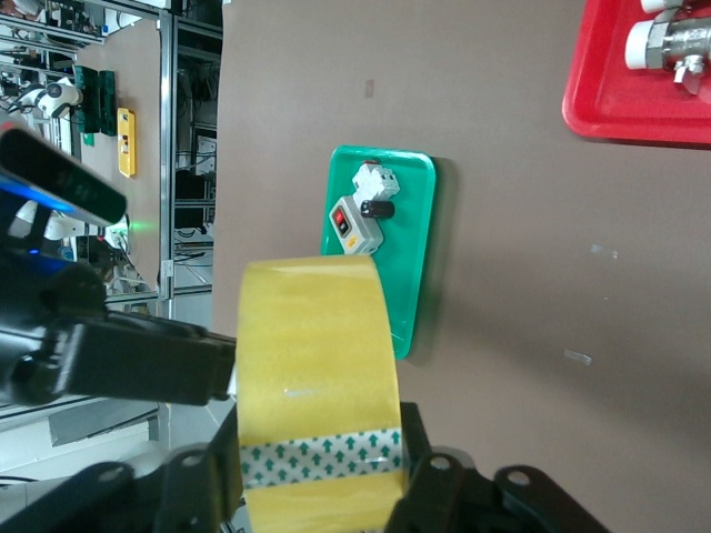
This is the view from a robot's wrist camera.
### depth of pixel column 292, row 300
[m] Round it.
Depth: 0.14 metres.

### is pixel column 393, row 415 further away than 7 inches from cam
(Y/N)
N.

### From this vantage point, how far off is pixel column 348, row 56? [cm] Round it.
It's 79 centimetres away.

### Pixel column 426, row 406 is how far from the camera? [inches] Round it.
That's 28 inches.

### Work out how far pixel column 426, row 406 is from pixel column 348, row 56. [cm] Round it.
Just about 64 centimetres.

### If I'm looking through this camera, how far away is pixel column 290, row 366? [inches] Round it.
Pixel column 290, row 366 sits about 5 inches away.

